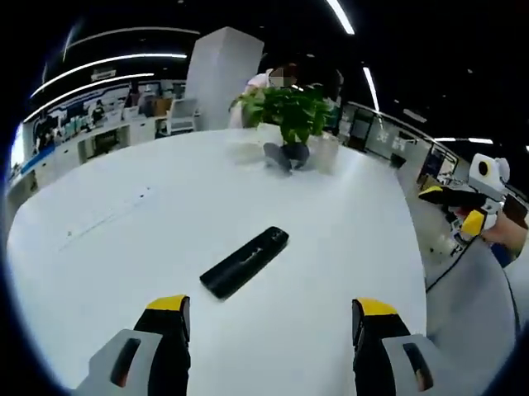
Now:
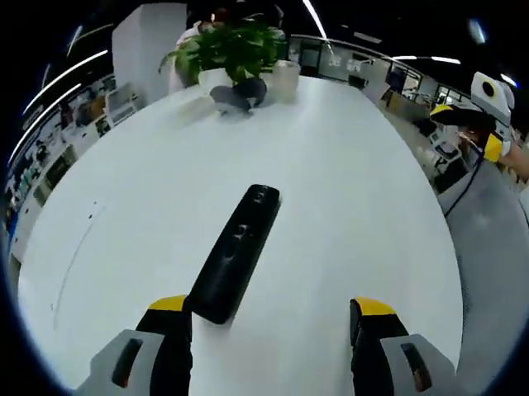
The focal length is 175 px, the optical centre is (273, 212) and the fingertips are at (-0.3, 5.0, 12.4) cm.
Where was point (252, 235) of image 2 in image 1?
[260, 256]
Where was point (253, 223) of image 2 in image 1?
[265, 249]
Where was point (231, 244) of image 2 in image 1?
[246, 255]
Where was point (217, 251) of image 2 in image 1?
[235, 255]
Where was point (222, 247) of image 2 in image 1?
[239, 254]
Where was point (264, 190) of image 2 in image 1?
[279, 232]
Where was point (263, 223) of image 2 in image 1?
[270, 252]
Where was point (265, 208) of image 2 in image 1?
[276, 243]
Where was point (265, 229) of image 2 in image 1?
[269, 257]
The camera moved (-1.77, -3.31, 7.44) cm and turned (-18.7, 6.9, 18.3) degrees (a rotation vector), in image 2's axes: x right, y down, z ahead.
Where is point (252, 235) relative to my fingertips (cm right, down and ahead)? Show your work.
Same point in image 1: (260, 256)
Lens distortion: small
Without the rotation = (260, 256) rotated by (18.7, -6.9, -18.3) degrees = (245, 204)
Disparity in y = 204 - 235 = -31 px
Pixels from centre = 204 - 212 = -8 px
Depth = (focal length · move down - pixels from centre · move ahead) / disparity = (175 · (-3.31) - (-8) · 7.44) / (-31) = (-579.25 - (-59.52)) / (-31) = -519.73 / (-31) = 16.8 cm
Right of the camera = (x - centre x) · depth / focal length = (252 - 273) · 16.8 / 175 = -2.0 cm
Down from the camera = (y - centre y) · depth / focal length = (235 - 212) · 16.8 / 175 = 2.2 cm
Offset = (right, down, depth) - fingertips = (-2.0, 2.2, 16.8) - (-0.3, 5.0, 12.4) = (-1.7, -2.8, 4.4) cm
Between the fingers? no
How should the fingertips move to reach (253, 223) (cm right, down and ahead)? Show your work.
Same point in image 1: (265, 249)
Lens distortion: small
Without the rotation = (265, 249) rotated by (18.7, -6.9, -18.3) degrees = (247, 196)
Disparity in y = 196 - 223 = -27 px
Pixels from centre = 196 - 212 = -16 px
Depth = (focal length · move down - pixels from centre · move ahead) / disparity = (175 · (-3.31) - (-16) · 7.44) / (-27) = (-579.25 - (-119.04)) / (-27) = -460.21 / (-27) = 17.0 cm
Right of the camera = (x - centre x) · depth / focal length = (253 - 273) · 17.0 / 175 = -1.9 cm
Down from the camera = (y - centre y) · depth / focal length = (223 - 212) · 17.0 / 175 = 1.1 cm
Offset = (right, down, depth) - fingertips = (-1.9, 1.1, 17.0) - (-0.3, 5.0, 12.4) = (-1.6, -3.9, 4.6) cm
Between the fingers? no
